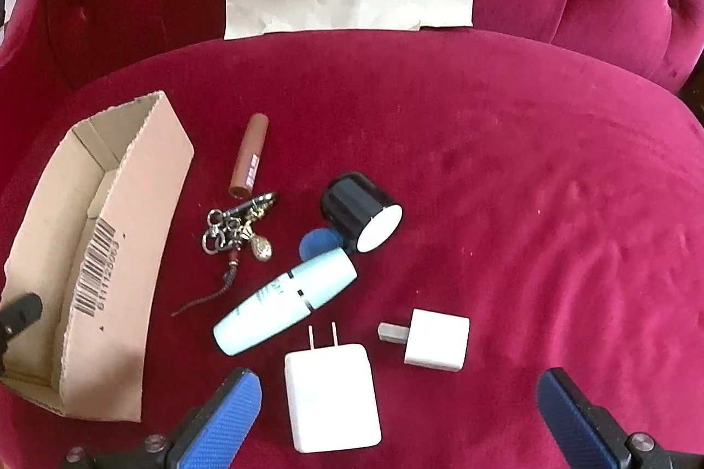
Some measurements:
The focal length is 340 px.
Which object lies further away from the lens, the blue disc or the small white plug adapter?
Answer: I'd go with the blue disc.
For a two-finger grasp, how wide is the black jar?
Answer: It's about 4.6 cm across.
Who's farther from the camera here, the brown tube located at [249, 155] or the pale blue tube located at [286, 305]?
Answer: Farther: the brown tube
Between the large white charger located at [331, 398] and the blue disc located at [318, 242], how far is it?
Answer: Roughly 9.4 cm.
